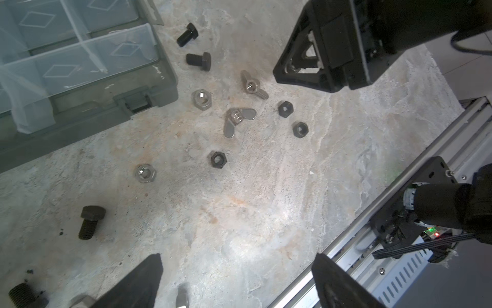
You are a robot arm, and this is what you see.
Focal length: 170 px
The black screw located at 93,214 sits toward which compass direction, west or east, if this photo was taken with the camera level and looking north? west
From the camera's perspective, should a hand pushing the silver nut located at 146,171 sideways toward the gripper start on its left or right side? left
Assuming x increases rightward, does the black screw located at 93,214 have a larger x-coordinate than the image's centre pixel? no
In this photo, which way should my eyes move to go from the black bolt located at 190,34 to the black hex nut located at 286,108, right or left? right
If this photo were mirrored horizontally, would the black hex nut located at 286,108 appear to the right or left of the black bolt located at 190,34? left
